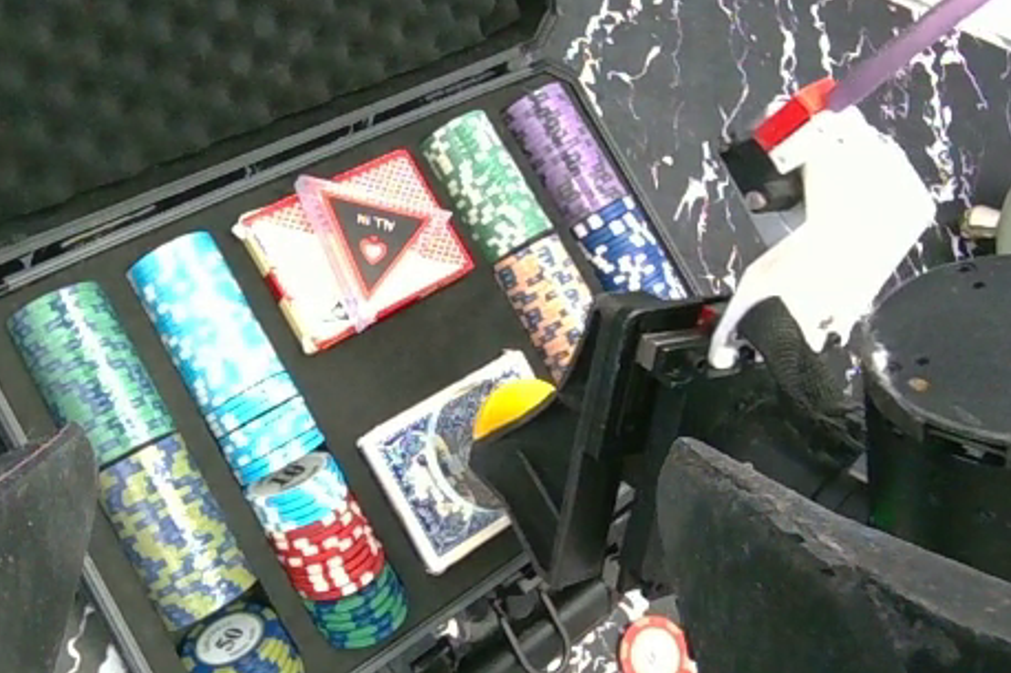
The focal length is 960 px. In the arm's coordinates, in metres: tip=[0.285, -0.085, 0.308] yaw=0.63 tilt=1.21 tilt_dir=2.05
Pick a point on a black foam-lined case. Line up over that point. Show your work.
Black foam-lined case: at (157, 5)
Spot straight below the gripper: (144, 557)
Gap right in the image ≈ -0.015 m
Gap up in the image ≈ 0.220 m
Image right, in the arm's axes = (cos(yaw), sin(yaw)) = (cos(0.63), sin(0.63)) = (0.808, 0.589)
Image up, in the arm's axes = (-sin(yaw), cos(yaw)) = (-0.589, 0.808)
Move = gap right × image right + gap up × image up = -0.015 × (0.808, 0.589) + 0.220 × (-0.589, 0.808) = (-0.142, 0.169) m
New position = tip + move = (0.285, -0.085) + (-0.142, 0.169) = (0.143, 0.084) m
Length of the move = √((-0.142)² + 0.169²) = 0.221 m
Already lined up (within 0.02 m)? 0.221 ≥ 0.02, so no
